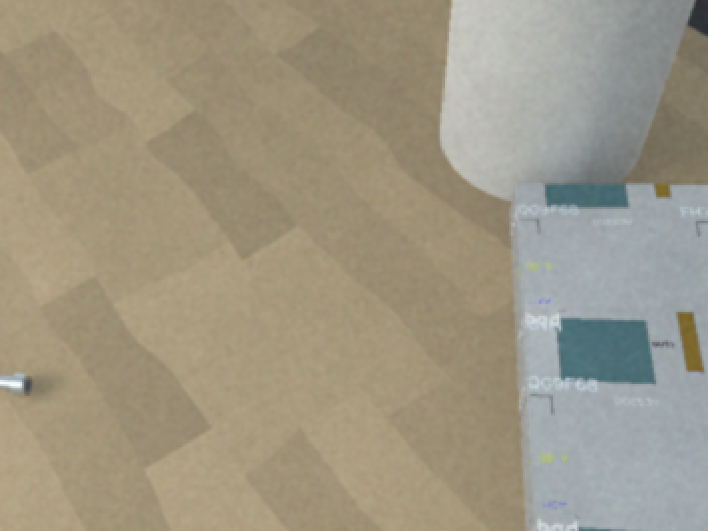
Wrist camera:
What distance is the mug located at column 562, row 45 from the camera at?
a: 0.065m
b: 0.312m
c: 0.143m
d: 0.030m
b
Could you work out the distance between pixel column 111, row 336 and the bolt located at column 3, row 383?
a: 0.046m
b: 0.070m
a
Are the camera and pixel column 425, row 250 separated by more than 0.6m?
a: No
b: Yes
a
I'd like the distance from the camera to the bolt located at column 3, row 383.
a: 0.315m
b: 1.005m
c: 0.563m
d: 1.794m
a
Checking: how far is pixel column 254, row 403 from my camera right now?
a: 1.339m
b: 2.754m
c: 0.317m
d: 0.651m
c
What's the depth to pixel column 109, row 204?
a: 0.382m
b: 0.602m
a
How do pixel column 111, row 336 and pixel column 423, row 101 compare, which is closer to the camera?
a: pixel column 423, row 101
b: pixel column 111, row 336
b
